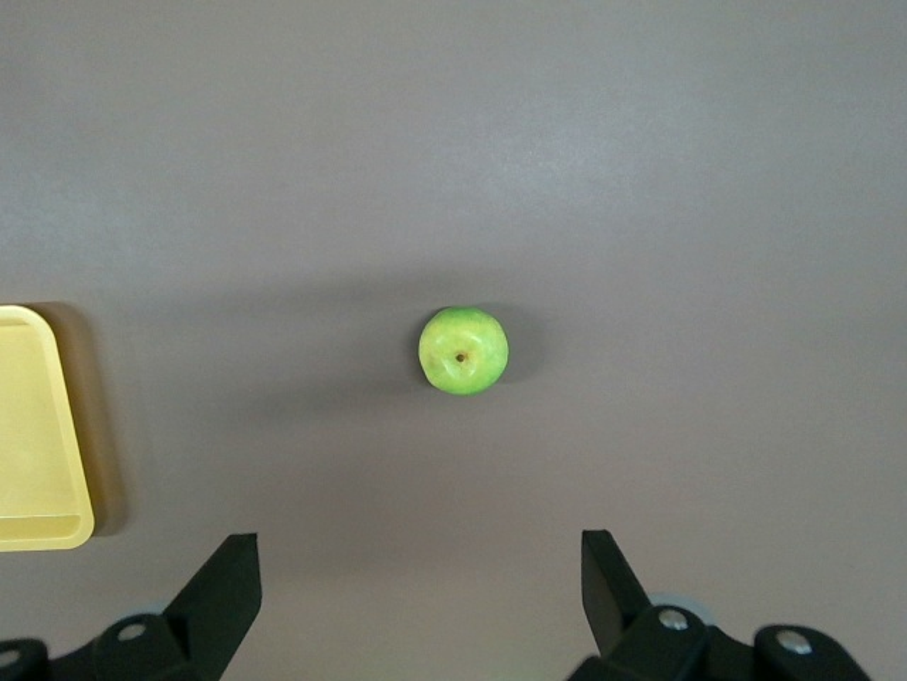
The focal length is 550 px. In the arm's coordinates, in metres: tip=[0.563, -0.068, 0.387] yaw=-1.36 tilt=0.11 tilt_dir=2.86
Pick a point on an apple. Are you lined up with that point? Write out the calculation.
Apple: at (464, 348)
Going straight down, the gripper lands at: (459, 332)
Offset right in the picture ≈ 0.003 m
Offset up in the picture ≈ -0.013 m
Picture right, in the arm's axes = (cos(yaw), sin(yaw)) = (cos(-1.36), sin(-1.36)) = (0.209, -0.978)
Picture up, in the arm's axes = (-sin(yaw), cos(yaw)) = (0.978, 0.209)
Move = offset right × picture right + offset up × picture up = 0.003 × (0.209, -0.978) + (-0.013) × (0.978, 0.209) = (-0.012, -0.006) m
Goal = tip + move = (0.563, -0.068) + (-0.012, -0.006) = (0.551, -0.074) m
Distance to move = √((-0.012)² + (-0.006)²) = 0.013 m
Lined up (within 0.02 m)? 0.013 < 0.02, so yes
